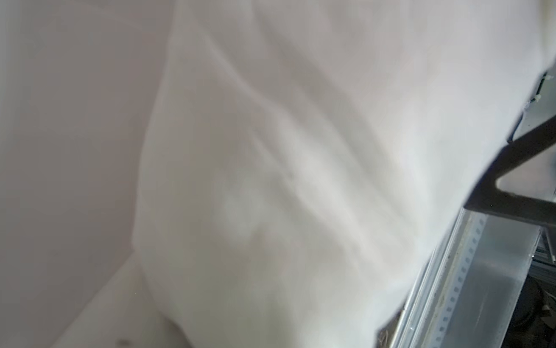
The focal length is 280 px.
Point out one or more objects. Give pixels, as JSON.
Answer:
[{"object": "white cloth", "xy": [268, 200]}]

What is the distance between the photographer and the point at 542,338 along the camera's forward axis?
862mm

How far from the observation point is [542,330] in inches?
34.12

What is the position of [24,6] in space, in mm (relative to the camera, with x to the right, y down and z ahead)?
(-51, -31, 57)

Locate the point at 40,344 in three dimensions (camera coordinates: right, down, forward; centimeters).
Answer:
(-6.3, 4.3, 7.2)

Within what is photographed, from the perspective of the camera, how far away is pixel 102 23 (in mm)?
66

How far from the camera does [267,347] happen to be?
7.0 centimetres

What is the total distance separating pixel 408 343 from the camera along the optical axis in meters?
0.251

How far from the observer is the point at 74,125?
6.6cm

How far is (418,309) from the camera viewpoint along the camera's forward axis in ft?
0.817

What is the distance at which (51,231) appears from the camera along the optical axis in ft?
0.221
